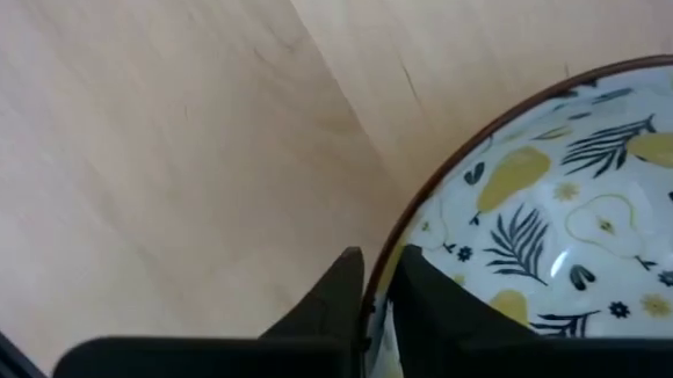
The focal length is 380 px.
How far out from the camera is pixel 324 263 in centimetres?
13.9

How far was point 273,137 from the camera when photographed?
12.7cm

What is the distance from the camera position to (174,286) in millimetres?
145

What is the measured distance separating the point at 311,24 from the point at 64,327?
157 mm

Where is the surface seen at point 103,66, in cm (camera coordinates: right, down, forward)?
(-7.7, -4.1, 12.4)

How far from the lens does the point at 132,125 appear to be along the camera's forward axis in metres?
0.13

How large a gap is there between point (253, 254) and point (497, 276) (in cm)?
8.5

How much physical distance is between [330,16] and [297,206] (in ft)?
0.21

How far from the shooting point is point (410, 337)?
0.08 metres

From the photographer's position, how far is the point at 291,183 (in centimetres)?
13.1

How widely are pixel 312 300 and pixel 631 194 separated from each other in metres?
0.11

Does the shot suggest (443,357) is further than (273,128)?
No

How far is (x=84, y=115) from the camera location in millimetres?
129

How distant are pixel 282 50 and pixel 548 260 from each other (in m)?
0.11

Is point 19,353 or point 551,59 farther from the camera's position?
point 19,353

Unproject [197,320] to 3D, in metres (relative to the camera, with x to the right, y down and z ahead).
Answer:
(-0.056, 0.053, 0.149)

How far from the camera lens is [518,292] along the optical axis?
0.12m

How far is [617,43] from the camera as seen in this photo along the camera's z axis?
113 mm

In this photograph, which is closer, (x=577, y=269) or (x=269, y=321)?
(x=577, y=269)

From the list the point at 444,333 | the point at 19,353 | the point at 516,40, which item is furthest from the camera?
the point at 19,353

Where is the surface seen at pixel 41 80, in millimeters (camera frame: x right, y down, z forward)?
(-100, -37, 126)

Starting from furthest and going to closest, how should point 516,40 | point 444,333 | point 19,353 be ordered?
point 19,353 → point 516,40 → point 444,333

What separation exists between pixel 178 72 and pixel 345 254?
81mm
